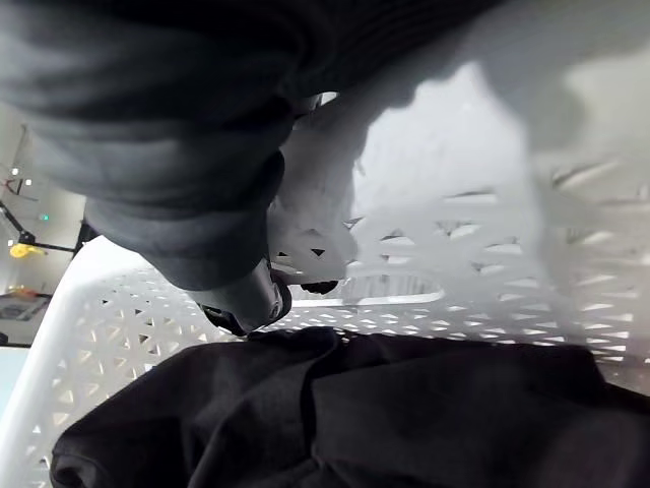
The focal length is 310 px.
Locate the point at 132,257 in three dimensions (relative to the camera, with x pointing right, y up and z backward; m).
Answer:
(-0.088, -0.001, -0.145)

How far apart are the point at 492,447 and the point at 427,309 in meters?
0.05

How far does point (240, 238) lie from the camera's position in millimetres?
62

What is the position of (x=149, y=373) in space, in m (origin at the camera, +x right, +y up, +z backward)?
(-0.083, -0.059, -0.152)

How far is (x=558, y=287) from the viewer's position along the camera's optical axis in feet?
0.29

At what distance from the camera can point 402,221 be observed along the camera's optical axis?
0.08m

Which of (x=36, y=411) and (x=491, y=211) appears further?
(x=36, y=411)

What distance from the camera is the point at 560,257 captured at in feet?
0.26

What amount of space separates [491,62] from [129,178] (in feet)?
0.20

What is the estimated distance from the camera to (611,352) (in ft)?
0.37

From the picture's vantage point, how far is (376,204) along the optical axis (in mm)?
76

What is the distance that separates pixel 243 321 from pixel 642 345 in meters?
0.14

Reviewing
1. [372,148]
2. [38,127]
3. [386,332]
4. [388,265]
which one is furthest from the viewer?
[386,332]

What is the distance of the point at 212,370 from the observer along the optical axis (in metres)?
0.15

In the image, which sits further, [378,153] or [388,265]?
[388,265]

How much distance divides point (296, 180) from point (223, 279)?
0.03 metres

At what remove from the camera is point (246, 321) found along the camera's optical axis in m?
0.09
